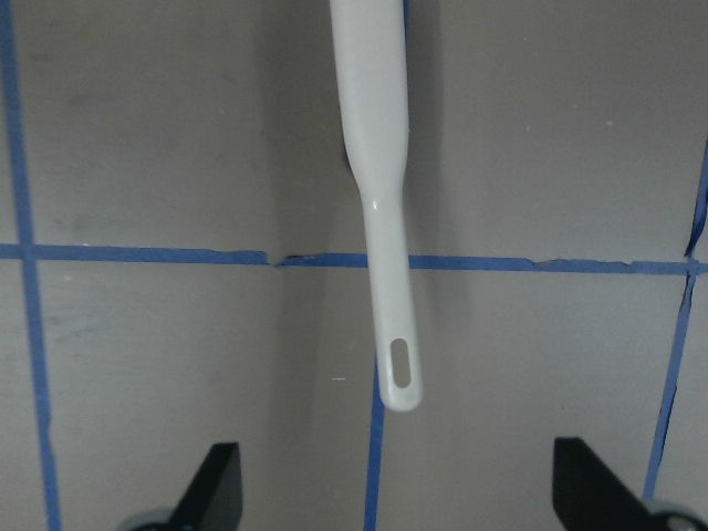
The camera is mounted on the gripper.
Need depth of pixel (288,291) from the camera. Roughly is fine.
36 cm
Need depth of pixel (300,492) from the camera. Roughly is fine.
40 cm
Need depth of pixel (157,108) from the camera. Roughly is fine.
32 cm
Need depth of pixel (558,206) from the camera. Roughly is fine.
37 cm
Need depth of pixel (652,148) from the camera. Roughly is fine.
37 cm
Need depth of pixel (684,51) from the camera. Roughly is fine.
35 cm
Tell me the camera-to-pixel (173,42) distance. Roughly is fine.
31 cm
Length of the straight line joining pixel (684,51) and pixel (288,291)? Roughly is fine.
32 cm
